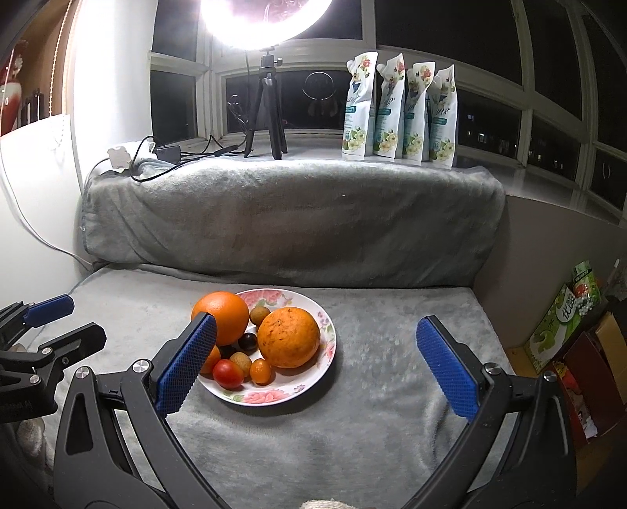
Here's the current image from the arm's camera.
**What's farther from the viewpoint: the spot at (442,156) or the spot at (329,308)? Use a full sentence.**
Depth comparison of the spot at (442,156) and the spot at (329,308): the farther is the spot at (442,156).

**i need the depth for the spot at (314,296)
[millimetres] Use a full sentence.**
The camera sees the spot at (314,296) at a depth of 377 millimetres.

**From the camera, how far is the spot at (179,345)? [millimetres] Use a full sentence.**
The camera is separated from the spot at (179,345) by 79 millimetres.

**Depth estimate for the spot at (238,268), please. [millimetres] Use a full sentence.**
From the viewpoint of this photo, the spot at (238,268) is 388 millimetres away.

**What is the depth value of the spot at (383,295)? [millimetres] Use a full sentence.**
The estimated depth of the spot at (383,295) from the camera is 373 millimetres.

